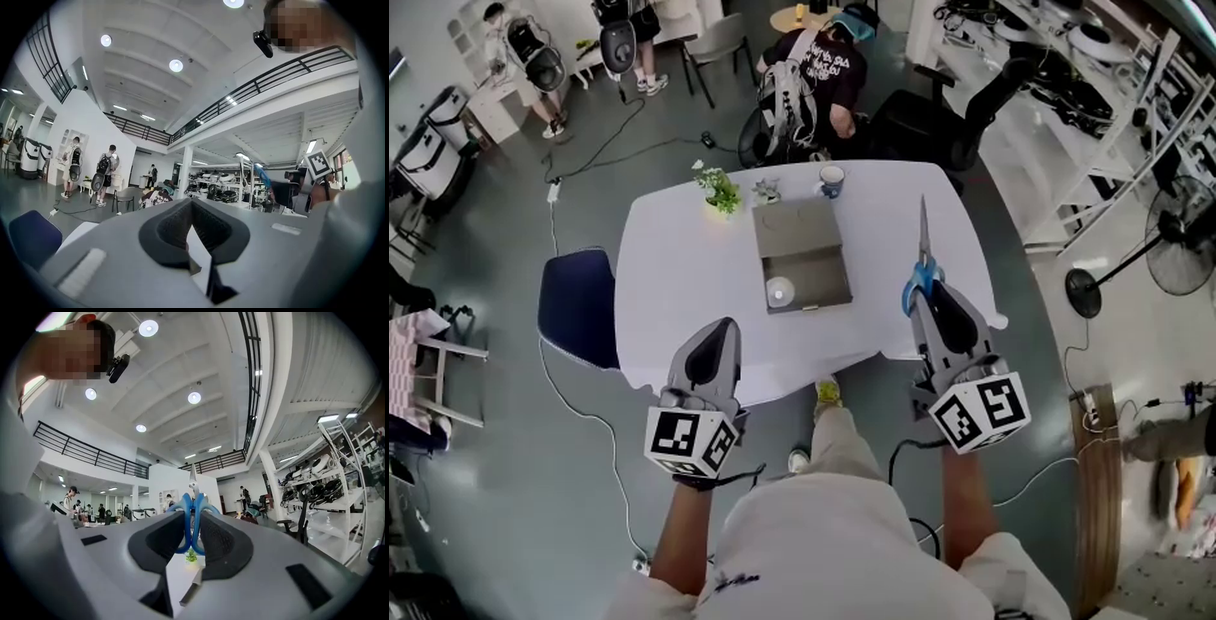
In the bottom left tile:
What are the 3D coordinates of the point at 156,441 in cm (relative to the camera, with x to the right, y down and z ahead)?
(-290.6, -199.3, 674.8)

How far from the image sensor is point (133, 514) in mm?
3177

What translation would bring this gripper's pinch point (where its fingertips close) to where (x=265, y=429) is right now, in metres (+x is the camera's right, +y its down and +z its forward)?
(1.710, -0.942, 1.640)

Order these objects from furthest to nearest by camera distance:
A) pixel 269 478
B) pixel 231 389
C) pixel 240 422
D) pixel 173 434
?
pixel 173 434, pixel 240 422, pixel 231 389, pixel 269 478

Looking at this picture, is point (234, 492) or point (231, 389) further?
point (234, 492)

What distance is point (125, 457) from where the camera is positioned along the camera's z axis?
14.425ft

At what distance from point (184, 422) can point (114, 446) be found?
14.539 feet

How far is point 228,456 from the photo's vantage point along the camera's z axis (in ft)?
17.340

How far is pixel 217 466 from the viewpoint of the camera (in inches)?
211.59

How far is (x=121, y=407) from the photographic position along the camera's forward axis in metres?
3.710

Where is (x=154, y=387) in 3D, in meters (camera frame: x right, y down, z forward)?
(-1.828, -3.794, 3.284)

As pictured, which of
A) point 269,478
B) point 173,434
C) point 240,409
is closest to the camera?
point 269,478

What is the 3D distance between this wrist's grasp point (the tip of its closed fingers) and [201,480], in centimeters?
383.2

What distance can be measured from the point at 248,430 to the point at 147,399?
510.3 cm

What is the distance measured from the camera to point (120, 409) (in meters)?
3.823

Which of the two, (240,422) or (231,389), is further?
(240,422)

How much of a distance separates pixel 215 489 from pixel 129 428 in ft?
20.186

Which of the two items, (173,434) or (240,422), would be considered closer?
(240,422)

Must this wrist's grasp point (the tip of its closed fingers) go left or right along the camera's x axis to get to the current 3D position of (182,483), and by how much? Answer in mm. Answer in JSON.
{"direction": "left", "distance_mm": 526}

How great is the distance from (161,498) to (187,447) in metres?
5.124

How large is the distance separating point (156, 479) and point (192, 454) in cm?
501.6

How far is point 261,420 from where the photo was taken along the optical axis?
1.629 metres

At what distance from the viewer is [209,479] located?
3809mm

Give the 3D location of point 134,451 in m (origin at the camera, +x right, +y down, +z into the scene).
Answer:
(-3.669, -0.970, 5.029)

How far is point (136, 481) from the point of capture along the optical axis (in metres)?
4.363

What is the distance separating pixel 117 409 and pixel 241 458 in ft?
25.552

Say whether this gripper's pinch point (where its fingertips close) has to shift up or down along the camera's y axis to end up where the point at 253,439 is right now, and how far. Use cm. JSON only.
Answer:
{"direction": "up", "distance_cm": 91.0}
